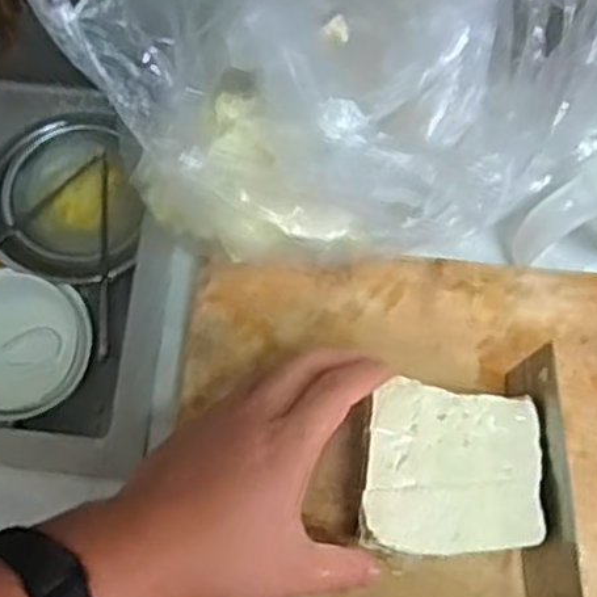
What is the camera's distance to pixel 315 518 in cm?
55.6

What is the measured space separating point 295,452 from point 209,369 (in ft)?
0.440

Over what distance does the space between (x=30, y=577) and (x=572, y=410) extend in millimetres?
344

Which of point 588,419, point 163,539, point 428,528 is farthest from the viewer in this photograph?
point 588,419

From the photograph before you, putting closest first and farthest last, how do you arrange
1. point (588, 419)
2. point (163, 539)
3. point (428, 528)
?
point (163, 539)
point (428, 528)
point (588, 419)

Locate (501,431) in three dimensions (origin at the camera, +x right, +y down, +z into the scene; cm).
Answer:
(11.4, 7.4, 50.9)

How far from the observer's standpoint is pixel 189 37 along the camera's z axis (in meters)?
0.488

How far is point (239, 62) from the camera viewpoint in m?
0.540

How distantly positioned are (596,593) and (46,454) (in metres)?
0.358

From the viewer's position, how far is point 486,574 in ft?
1.803

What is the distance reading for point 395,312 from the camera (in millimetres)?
588

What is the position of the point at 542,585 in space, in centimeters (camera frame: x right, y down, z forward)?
(13.8, 16.3, 51.4)

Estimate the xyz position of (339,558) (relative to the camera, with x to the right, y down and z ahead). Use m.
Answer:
(0.021, 0.136, 0.475)

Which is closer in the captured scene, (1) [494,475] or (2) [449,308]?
(1) [494,475]

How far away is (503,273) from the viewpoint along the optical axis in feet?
1.940

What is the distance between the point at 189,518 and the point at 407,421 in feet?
0.467

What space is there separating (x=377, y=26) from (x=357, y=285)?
16.2 centimetres

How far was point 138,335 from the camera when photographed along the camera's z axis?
61.4cm

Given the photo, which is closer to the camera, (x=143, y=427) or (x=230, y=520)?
(x=230, y=520)

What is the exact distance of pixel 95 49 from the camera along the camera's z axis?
42.7 centimetres

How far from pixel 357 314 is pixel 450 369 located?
0.227 feet

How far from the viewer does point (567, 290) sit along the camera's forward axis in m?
0.592
